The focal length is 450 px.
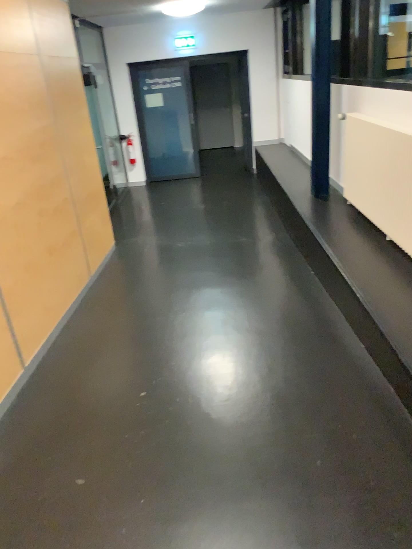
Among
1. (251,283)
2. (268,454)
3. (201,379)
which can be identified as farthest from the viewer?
(251,283)

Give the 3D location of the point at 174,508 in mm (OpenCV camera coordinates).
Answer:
(-118, 910, 1723)

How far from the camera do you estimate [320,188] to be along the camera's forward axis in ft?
15.1

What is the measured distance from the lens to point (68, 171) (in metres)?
3.99

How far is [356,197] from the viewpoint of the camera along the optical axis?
12.6 ft

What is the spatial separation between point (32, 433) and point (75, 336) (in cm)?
105

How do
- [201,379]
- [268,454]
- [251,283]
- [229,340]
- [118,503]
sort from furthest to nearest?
1. [251,283]
2. [229,340]
3. [201,379]
4. [268,454]
5. [118,503]

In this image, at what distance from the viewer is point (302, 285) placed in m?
3.71

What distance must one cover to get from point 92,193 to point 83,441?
9.87ft

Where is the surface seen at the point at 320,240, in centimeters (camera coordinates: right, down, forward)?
(93, -23, 368)

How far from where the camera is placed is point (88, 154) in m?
4.53

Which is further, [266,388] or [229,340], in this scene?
[229,340]

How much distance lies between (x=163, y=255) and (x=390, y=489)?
3.46 metres

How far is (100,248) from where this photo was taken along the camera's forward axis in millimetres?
4840

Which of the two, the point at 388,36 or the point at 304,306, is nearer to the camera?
the point at 304,306

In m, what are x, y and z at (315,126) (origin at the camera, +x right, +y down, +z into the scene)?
(1.06, -1.37, 4.38)

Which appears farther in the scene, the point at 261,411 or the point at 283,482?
the point at 261,411

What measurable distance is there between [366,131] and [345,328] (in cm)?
152

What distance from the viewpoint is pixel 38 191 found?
3180 millimetres

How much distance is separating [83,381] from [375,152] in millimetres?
2525

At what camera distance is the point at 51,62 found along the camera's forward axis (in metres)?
3.75

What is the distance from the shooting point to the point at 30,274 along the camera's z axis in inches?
114

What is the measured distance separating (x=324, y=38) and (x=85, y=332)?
3.41 meters
